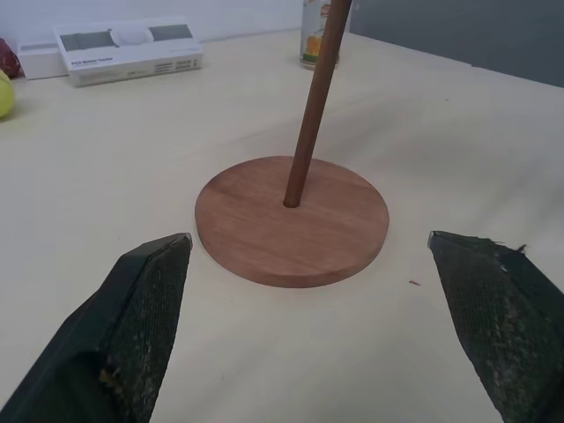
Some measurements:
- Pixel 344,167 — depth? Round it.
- about 30cm
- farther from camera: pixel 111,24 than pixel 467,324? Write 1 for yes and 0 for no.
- 1
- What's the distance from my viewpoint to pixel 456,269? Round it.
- about 9cm
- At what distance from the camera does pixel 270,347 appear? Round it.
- about 18cm
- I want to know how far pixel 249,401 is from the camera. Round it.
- about 15cm
